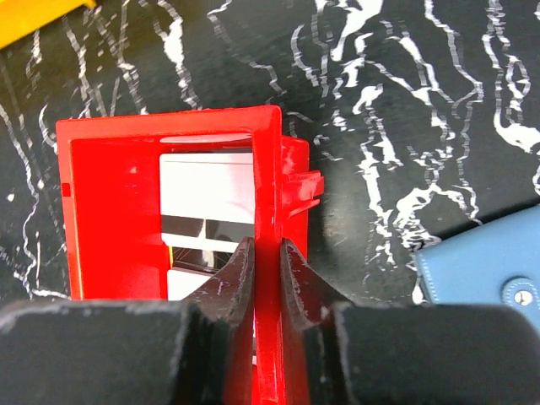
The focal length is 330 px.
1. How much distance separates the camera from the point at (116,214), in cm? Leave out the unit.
19.1
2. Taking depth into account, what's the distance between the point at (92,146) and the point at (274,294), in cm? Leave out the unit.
12.3
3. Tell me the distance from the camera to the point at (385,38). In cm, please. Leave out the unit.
21.5
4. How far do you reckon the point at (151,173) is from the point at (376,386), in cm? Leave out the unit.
20.4
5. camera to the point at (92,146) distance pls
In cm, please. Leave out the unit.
17.3
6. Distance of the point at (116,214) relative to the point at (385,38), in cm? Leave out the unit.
20.2
